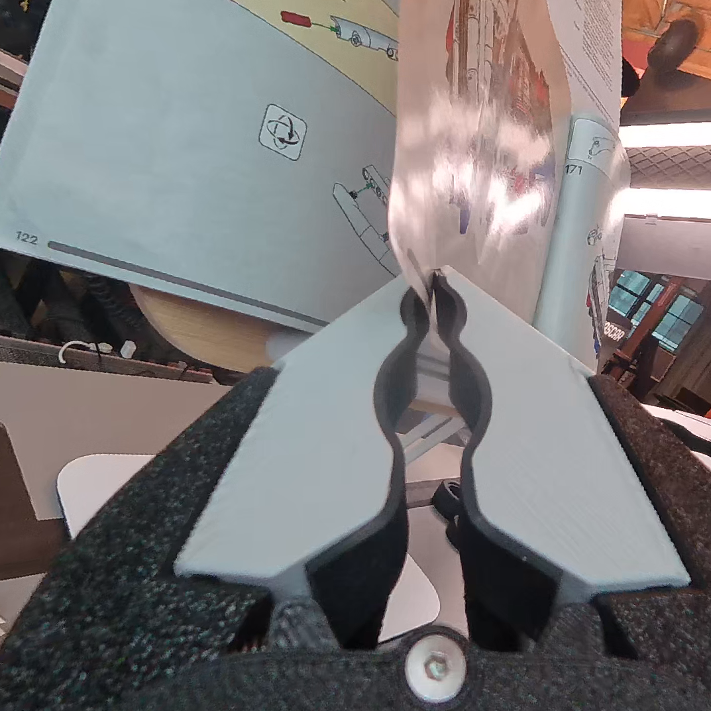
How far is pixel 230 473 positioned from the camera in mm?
82

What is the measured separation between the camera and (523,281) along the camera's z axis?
0.259 m

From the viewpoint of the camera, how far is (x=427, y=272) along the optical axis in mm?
122

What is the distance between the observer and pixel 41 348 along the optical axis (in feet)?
4.976

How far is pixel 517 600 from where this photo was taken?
2.79 inches

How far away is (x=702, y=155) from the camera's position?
0.429 metres

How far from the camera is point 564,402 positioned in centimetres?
8.6

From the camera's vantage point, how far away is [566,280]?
1.031ft

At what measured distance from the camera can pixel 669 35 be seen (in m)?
3.463
